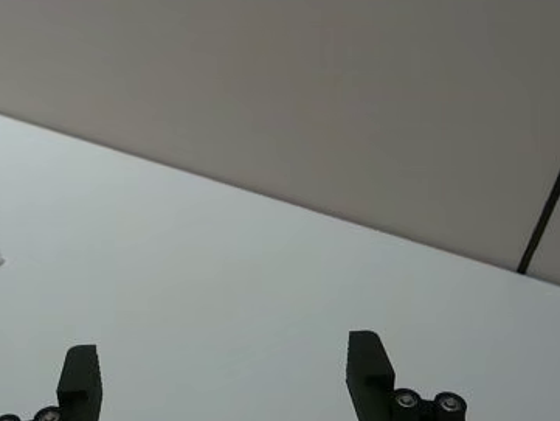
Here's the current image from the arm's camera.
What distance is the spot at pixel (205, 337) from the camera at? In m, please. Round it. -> 0.30 m
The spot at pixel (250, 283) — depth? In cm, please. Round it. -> 33 cm
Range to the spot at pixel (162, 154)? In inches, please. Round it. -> 16 in
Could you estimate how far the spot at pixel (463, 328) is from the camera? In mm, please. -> 313 mm
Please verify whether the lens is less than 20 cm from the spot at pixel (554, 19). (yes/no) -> no
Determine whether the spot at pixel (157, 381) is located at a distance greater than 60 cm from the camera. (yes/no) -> no
